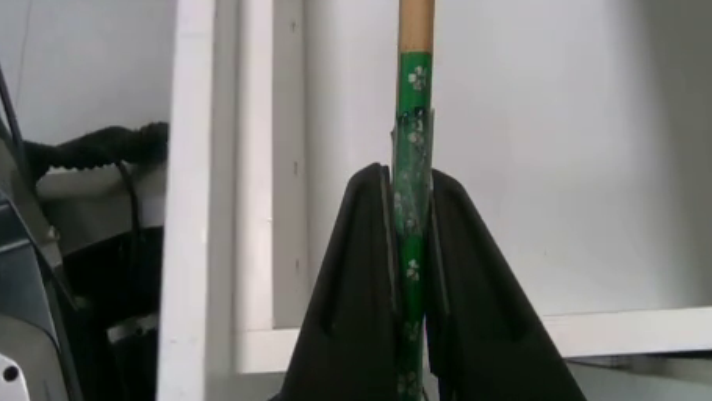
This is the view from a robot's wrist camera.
Input: Is the drawer at (258, 152) less than 5.3 in from the camera? Format: JSON
Output: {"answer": false}
